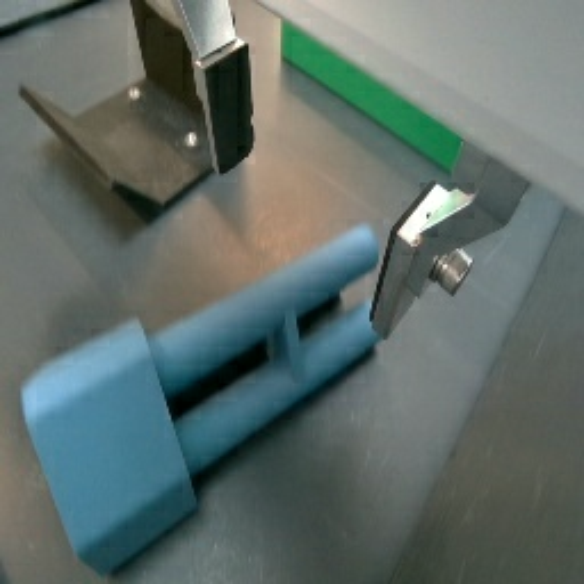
Input: Can you measure point (354, 277) to point (279, 475) in mm? Just the number.
Output: 78
Input: Depth of point (279, 475) from the viewer in mm? Just the number.
Output: 163
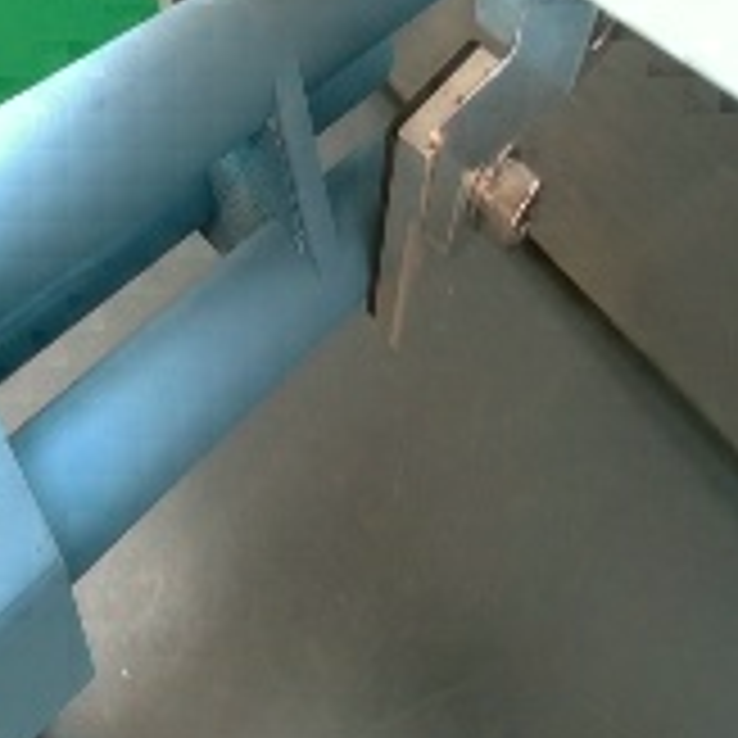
Input: Can you measure point (704, 242) to point (310, 287) in mm? Just the number.
Output: 168
Input: Depth of point (704, 242) from the viewer in mm? Just the number.
Output: 240
